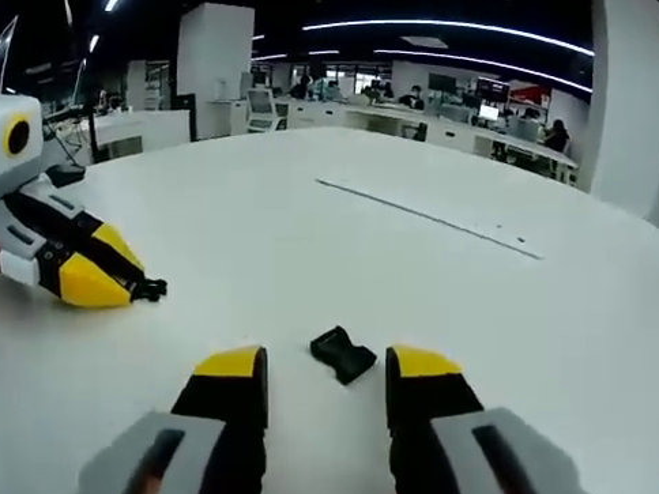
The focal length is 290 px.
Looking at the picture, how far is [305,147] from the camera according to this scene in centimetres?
58.0

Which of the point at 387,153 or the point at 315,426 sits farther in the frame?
the point at 387,153

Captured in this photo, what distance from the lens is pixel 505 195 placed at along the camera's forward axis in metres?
0.395

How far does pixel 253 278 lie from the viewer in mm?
186

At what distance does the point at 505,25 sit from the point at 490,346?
479.4 cm

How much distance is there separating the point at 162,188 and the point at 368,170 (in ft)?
0.998

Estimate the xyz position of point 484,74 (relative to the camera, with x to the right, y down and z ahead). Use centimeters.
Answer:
(288.4, -315.1, 402.1)

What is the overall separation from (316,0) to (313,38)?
1.078 m

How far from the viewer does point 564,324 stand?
147mm

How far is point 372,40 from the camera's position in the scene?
441.8 centimetres

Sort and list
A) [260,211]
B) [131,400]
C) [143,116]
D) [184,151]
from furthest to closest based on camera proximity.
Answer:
[143,116] → [184,151] → [260,211] → [131,400]

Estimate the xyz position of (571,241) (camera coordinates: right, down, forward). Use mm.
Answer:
(301, -1, 263)

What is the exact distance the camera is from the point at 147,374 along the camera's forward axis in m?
0.110

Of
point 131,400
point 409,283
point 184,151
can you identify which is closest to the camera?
point 131,400

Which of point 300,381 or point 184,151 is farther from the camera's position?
point 184,151

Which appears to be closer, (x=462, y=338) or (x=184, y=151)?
(x=462, y=338)

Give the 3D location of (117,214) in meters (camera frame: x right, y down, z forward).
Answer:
(-0.237, -0.033, 0.256)

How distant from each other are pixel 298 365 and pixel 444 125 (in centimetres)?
230.3

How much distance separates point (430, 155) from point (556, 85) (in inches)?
215.39

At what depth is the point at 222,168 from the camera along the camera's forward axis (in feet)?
1.366

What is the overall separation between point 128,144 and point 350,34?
475.6 centimetres

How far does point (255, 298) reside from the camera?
0.169 meters

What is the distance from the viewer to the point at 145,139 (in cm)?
159.1
